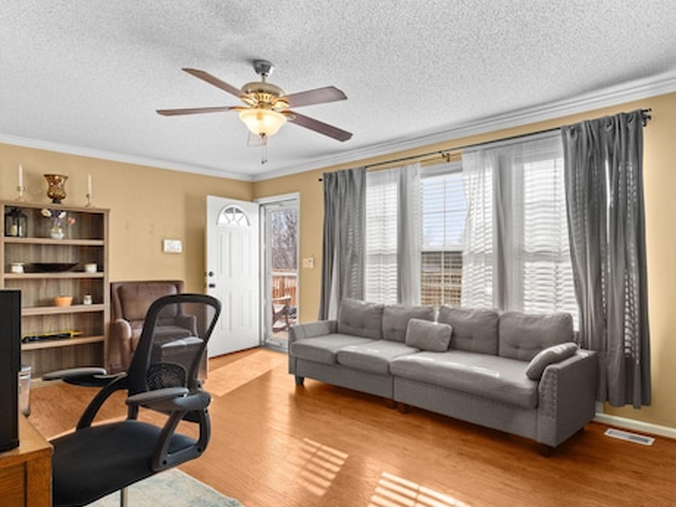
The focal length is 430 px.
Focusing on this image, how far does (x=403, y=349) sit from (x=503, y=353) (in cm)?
92

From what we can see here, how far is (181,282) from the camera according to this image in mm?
5844

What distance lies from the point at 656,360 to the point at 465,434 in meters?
1.53

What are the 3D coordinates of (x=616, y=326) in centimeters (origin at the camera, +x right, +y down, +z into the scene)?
(208, 55, 301)

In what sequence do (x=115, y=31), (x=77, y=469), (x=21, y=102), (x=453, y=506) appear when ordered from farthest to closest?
(x=21, y=102) → (x=115, y=31) → (x=453, y=506) → (x=77, y=469)

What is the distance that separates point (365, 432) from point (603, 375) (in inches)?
74.2

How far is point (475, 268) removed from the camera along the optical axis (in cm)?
402

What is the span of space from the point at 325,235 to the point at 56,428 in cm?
315

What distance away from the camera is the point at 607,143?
3145 millimetres

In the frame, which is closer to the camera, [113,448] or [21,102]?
[113,448]

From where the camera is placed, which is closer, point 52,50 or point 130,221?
point 52,50

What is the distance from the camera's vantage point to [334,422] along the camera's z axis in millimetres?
3475

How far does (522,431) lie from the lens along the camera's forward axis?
278cm

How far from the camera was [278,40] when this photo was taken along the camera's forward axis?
269 cm

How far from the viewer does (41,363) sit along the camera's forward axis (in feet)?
16.6

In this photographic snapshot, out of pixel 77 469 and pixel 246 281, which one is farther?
pixel 246 281

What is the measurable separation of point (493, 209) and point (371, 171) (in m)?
1.63

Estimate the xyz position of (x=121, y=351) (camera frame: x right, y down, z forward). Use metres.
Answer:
(-2.31, 1.08, 4.96)

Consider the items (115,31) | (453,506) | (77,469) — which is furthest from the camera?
(115,31)

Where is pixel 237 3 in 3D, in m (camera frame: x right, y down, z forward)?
(-0.50, -1.27, 2.36)

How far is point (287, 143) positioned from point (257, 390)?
104 inches

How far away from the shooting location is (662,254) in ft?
9.75

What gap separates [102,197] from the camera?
5493 millimetres
